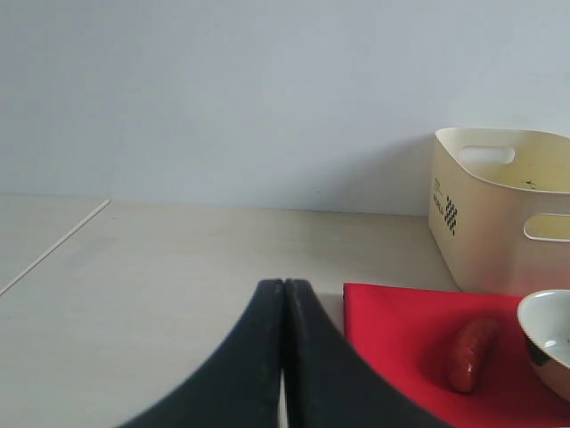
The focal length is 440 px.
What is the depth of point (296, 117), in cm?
63.2
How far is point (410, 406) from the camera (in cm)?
6.5
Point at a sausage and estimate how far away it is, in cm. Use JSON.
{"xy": [472, 345], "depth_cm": 35.6}
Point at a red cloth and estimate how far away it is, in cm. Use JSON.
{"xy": [401, 329], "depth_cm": 40.4}
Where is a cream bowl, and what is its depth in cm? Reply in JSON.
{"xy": [543, 312], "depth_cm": 37.3}
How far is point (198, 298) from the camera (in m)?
0.478
